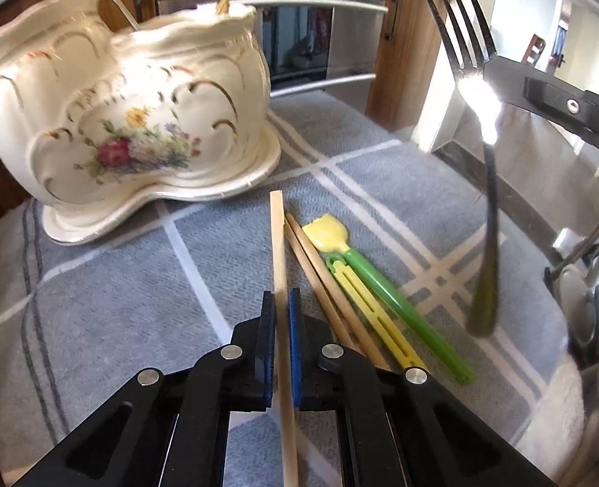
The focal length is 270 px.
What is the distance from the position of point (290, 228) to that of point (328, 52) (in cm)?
59.9

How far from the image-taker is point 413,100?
36.66 inches

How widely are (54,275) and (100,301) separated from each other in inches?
2.02

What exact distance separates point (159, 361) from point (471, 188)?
27.0cm

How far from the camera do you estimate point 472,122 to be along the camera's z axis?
1.429 meters

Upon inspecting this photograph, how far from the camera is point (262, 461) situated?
0.299ft

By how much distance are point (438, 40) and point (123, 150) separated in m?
1.169

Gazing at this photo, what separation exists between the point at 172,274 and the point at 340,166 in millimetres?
147

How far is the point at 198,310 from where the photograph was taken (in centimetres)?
13.3

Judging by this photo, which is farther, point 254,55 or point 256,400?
point 254,55

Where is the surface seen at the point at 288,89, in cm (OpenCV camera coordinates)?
(-2.1, -33.6, 52.4)

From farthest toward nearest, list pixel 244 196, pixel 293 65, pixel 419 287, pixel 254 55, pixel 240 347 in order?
pixel 293 65
pixel 244 196
pixel 419 287
pixel 254 55
pixel 240 347

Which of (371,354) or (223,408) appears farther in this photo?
(371,354)

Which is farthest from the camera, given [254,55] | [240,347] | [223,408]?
[254,55]

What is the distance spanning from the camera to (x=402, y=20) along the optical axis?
569 mm

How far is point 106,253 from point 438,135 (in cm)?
130.0

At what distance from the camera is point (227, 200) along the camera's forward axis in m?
0.179

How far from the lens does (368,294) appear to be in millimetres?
138

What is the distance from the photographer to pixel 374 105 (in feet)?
2.630

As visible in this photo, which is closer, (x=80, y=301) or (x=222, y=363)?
(x=222, y=363)

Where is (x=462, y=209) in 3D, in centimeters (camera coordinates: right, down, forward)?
(13.3, -2.6, 19.0)

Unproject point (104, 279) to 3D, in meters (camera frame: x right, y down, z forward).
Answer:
(-0.120, 0.024, 0.135)

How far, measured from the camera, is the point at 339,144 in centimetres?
22.4
